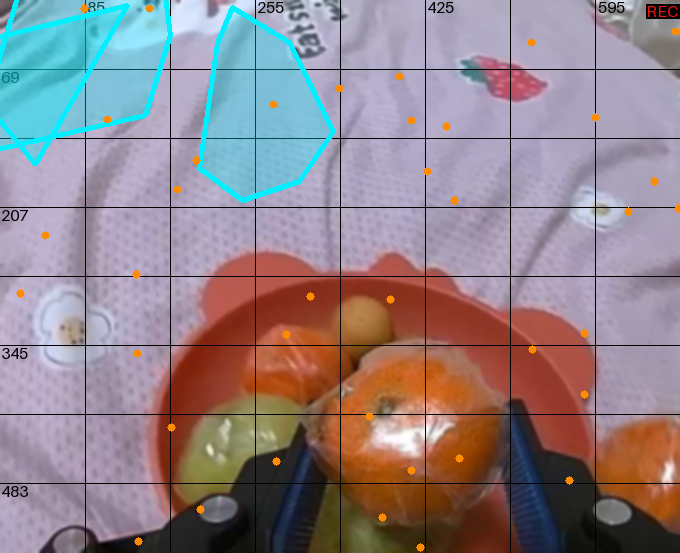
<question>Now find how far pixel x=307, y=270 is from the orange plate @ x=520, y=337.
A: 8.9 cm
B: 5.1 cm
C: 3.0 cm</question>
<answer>A: 8.9 cm</answer>
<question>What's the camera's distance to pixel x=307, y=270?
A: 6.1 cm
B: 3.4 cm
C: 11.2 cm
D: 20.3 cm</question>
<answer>D: 20.3 cm</answer>
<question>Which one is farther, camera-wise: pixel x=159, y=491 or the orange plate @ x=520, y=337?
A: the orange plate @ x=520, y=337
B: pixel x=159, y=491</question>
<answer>A: the orange plate @ x=520, y=337</answer>
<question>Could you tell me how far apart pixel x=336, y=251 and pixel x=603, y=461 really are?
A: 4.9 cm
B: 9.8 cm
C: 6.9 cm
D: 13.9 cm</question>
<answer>D: 13.9 cm</answer>
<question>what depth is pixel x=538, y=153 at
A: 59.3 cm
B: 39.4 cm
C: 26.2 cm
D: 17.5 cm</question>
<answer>C: 26.2 cm</answer>
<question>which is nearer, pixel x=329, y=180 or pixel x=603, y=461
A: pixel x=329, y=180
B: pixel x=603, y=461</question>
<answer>B: pixel x=603, y=461</answer>
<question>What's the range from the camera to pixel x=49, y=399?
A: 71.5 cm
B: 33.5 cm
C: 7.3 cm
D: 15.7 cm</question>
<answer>D: 15.7 cm</answer>
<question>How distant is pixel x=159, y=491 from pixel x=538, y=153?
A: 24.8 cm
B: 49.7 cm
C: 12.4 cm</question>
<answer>A: 24.8 cm</answer>
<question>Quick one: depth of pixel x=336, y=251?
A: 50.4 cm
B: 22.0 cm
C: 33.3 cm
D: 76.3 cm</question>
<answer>B: 22.0 cm</answer>
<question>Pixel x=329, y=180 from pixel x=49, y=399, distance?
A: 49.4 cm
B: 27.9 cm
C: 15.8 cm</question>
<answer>C: 15.8 cm</answer>
